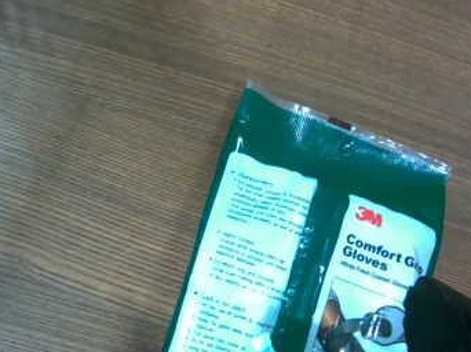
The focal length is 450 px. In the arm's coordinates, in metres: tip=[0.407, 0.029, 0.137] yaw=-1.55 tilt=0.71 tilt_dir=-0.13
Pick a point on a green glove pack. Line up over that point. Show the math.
Green glove pack: pixel (320, 237)
Going straight down, the gripper lands at: (136, 277)
Gap right in the picture ≈ 0.097 m
Gap up in the picture ≈ 0.022 m
Picture right, in the arm's axes = (cos(yaw), sin(yaw)) = (cos(-1.55), sin(-1.55)) = (0.021, -1.000)
Picture up, in the arm's axes = (-sin(yaw), cos(yaw)) = (1.000, 0.021)
Move = gap right × picture right + gap up × picture up = 0.097 × (0.021, -1.000) + 0.022 × (1.000, 0.021) = (0.024, -0.097) m
Target = tip + move = (0.407, 0.029) + (0.024, -0.097) = (0.431, -0.068) m
Distance to move = √(0.024² + (-0.097)²) = 0.100 m
Lined up before moving (within 0.02 m)? 0.100 ≥ 0.02, so no
